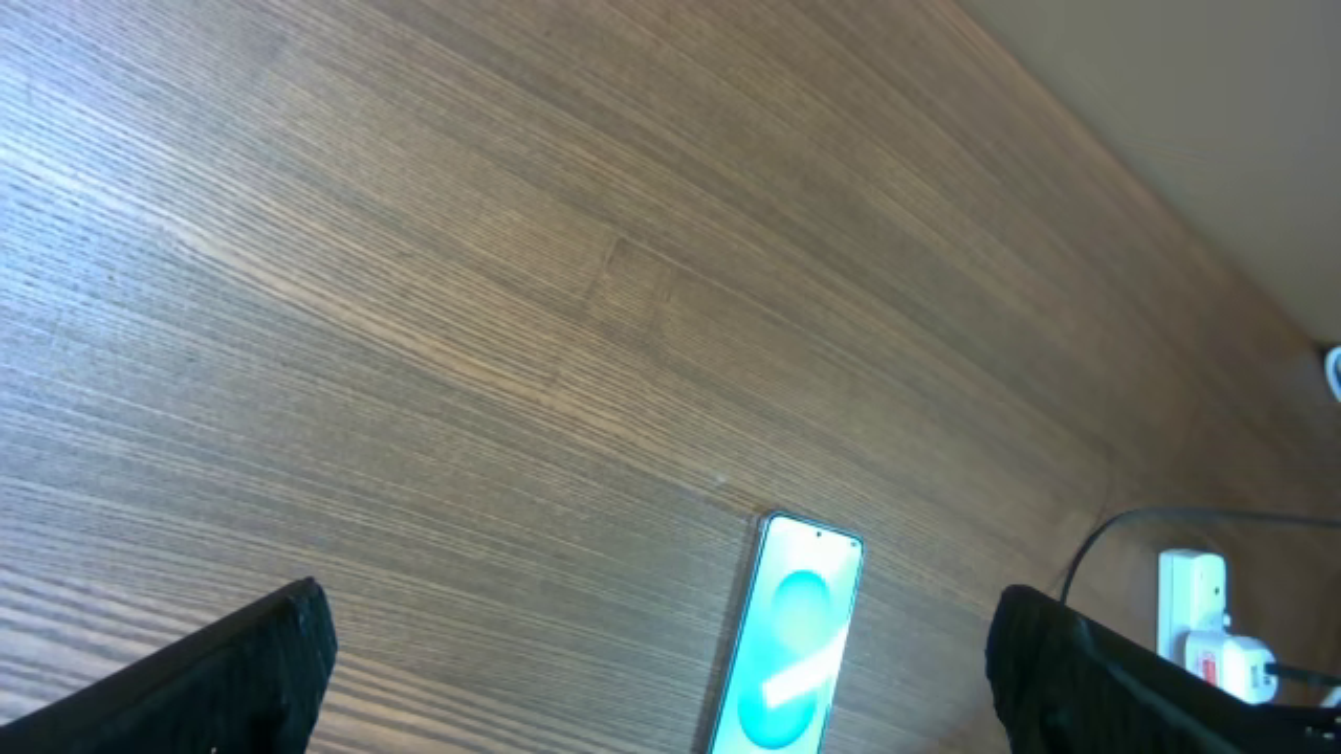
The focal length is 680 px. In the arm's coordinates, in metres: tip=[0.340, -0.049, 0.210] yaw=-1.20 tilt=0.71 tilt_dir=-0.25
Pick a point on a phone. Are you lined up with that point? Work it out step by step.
Phone: at (776, 708)
Spot straight below the gripper: (437, 500)
Offset right in the picture ≈ 0.175 m
Offset up in the picture ≈ -0.114 m
Picture right, in the arm's axes = (cos(yaw), sin(yaw)) = (cos(-1.20), sin(-1.20)) = (0.362, -0.932)
Picture up, in the arm's axes = (-sin(yaw), cos(yaw)) = (0.932, 0.362)
Move = offset right * picture right + offset up * picture up = 0.175 * (0.362, -0.932) + (-0.114) * (0.932, 0.362) = (-0.043, -0.204) m
Target = tip + move = (0.340, -0.049) + (-0.043, -0.204) = (0.297, -0.253) m
Length of the move = sqrt((-0.043)^2 + (-0.204)^2) = 0.208 m
Lined up (within 0.02 m)? 0.208 >= 0.02, so no
